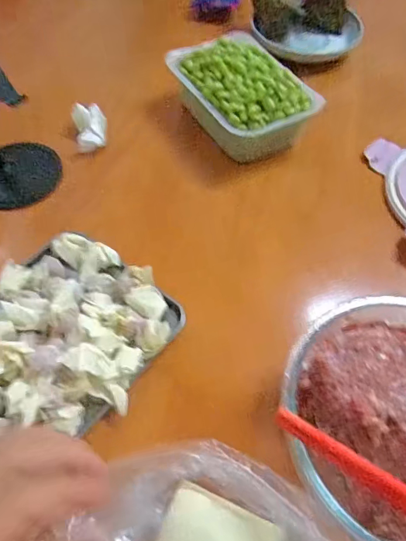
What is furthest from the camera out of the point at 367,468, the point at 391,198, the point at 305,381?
the point at 391,198

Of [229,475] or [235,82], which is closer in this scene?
[229,475]

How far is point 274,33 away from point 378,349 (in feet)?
1.688

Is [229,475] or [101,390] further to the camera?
[101,390]

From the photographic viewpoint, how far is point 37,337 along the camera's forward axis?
0.340m

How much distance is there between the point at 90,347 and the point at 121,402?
0.047 m

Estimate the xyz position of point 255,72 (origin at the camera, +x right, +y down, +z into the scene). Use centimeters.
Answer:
(5.8, -21.6, 45.6)

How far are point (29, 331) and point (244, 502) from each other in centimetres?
20.7

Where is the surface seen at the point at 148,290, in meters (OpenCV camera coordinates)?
(-0.046, 0.017, 0.360)

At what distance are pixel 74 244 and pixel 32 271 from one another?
4.6 cm

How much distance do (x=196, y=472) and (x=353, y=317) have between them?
157 mm

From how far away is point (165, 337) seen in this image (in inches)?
13.40

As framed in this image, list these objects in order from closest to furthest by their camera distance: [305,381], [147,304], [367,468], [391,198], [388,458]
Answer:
[367,468], [388,458], [305,381], [147,304], [391,198]

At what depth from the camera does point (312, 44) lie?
2.039ft

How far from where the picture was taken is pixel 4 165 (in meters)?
0.463

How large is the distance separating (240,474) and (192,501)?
0.121 ft

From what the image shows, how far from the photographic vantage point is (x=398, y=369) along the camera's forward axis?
0.944 feet

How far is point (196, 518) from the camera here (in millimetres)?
275

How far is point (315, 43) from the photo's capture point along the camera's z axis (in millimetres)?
621

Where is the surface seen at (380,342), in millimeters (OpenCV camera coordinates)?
(128, 52, 302)

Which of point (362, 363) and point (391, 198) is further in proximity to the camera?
point (391, 198)

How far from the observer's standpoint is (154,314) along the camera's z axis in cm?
35.2

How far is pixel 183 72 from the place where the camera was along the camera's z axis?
0.489 metres
